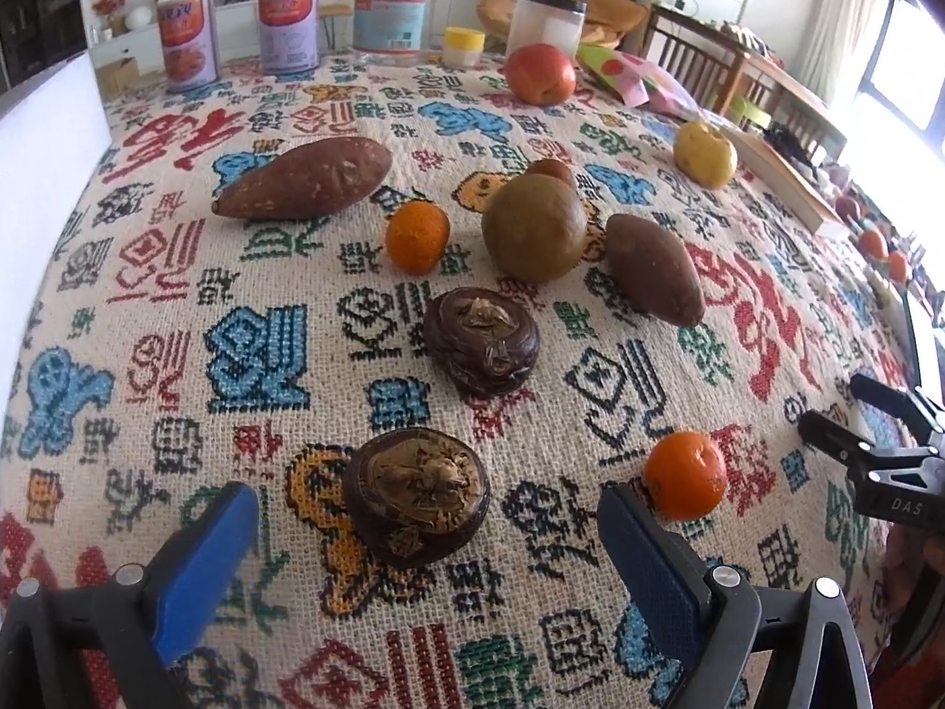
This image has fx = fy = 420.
### Moving straight from the camera at a steady speed, which of the jar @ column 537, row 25 or the dark brown round fruit @ column 417, row 492 would be reached sooner?
the dark brown round fruit

### Suppose someone insists the dark brown round fruit @ column 417, row 492 is not farther from the camera than the jar. Are they right or wrong?
right

